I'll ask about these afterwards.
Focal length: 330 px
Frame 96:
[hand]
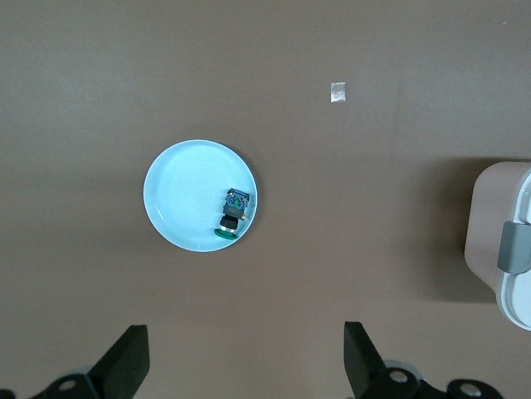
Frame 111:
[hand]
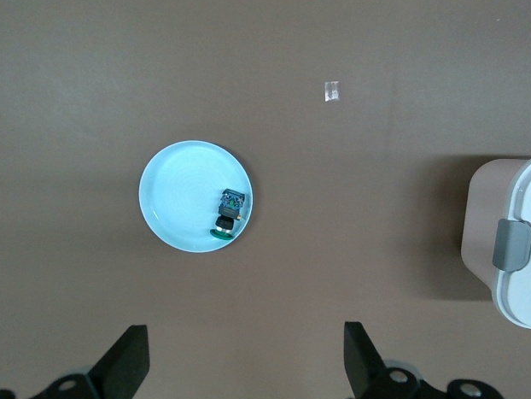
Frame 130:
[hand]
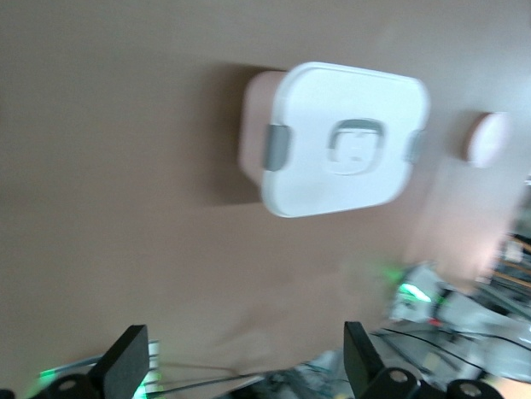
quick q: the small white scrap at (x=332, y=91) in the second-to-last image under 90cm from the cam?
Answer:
Yes
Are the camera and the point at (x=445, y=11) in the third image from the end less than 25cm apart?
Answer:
No
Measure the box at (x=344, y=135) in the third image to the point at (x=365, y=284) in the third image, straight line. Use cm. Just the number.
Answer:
65.1
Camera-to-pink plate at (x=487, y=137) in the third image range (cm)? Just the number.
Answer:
105.0
